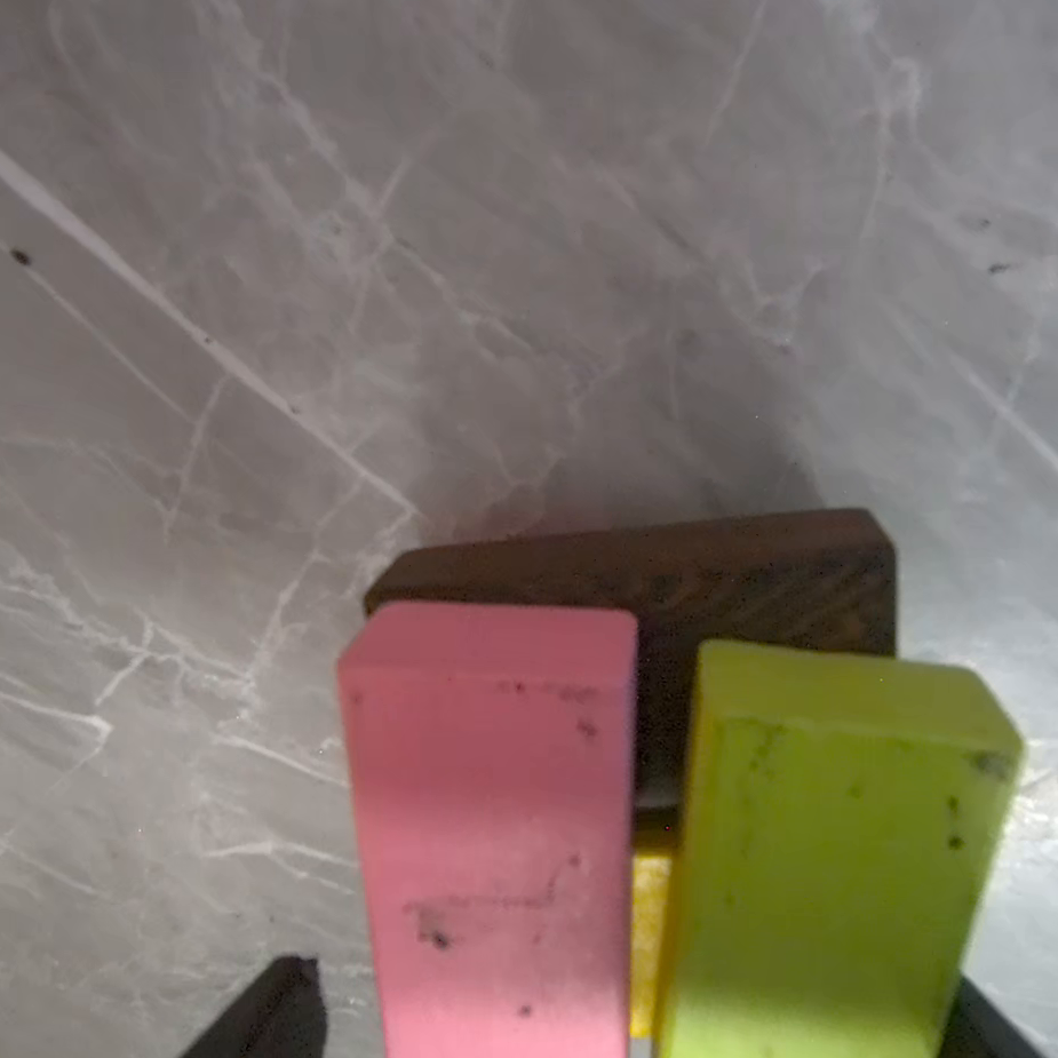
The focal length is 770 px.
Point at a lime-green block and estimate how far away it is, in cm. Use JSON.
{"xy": [857, 758], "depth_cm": 7.1}
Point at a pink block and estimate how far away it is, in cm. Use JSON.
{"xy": [483, 692], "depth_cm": 7.3}
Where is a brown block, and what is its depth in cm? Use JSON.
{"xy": [788, 578], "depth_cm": 8.3}
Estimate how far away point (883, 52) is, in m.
0.09
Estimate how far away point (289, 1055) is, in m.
0.09
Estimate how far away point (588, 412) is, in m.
0.11
